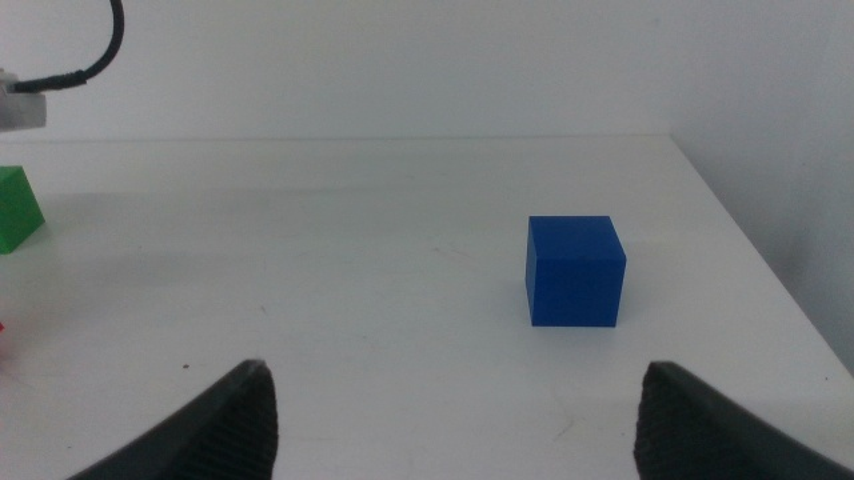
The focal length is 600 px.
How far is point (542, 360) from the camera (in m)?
0.352
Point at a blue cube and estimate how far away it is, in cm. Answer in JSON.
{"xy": [577, 258], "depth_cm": 34.8}
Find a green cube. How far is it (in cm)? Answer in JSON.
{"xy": [22, 219], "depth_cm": 47.4}
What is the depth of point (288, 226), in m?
0.488
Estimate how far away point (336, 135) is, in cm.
63.9
